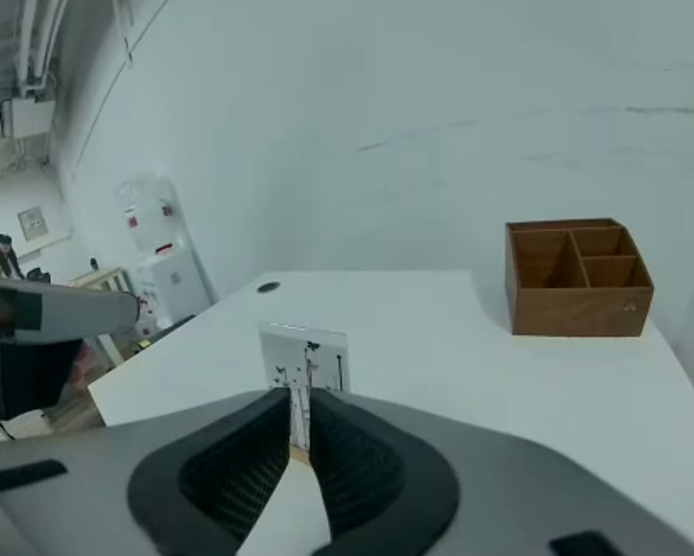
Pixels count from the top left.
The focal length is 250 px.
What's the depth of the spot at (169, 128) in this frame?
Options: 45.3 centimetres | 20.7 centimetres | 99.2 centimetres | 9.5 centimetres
99.2 centimetres
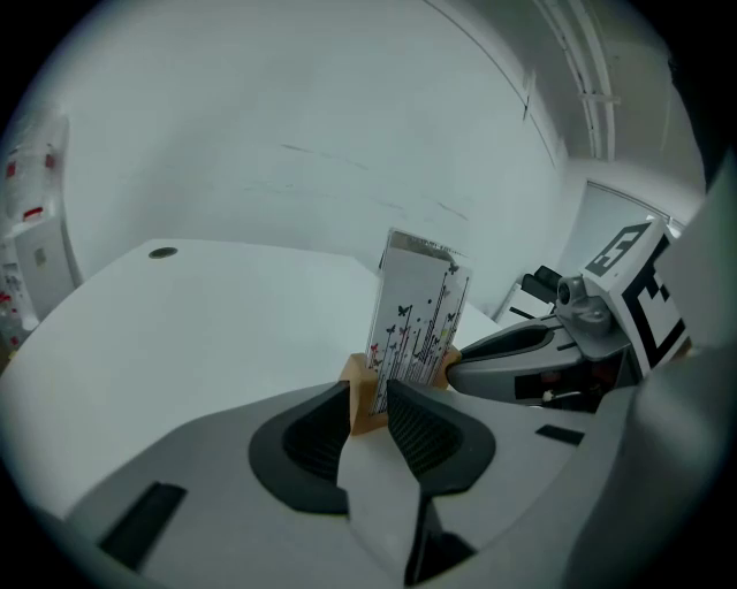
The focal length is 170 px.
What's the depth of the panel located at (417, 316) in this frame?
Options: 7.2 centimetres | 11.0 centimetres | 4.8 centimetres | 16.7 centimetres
11.0 centimetres
